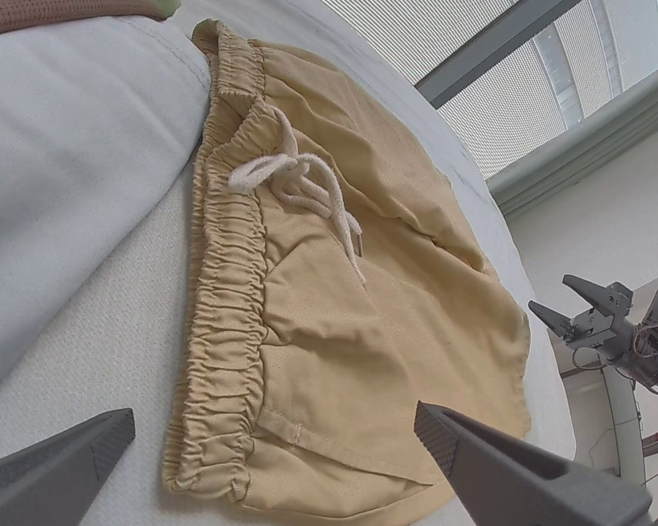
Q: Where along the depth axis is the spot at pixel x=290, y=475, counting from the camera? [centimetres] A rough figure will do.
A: 11
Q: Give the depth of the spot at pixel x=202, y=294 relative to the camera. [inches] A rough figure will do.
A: 4
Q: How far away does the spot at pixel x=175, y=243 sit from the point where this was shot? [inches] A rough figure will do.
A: 5
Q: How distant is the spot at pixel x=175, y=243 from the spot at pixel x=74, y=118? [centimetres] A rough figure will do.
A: 7
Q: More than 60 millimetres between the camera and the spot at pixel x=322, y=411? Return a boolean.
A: true
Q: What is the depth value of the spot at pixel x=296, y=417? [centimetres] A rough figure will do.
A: 12
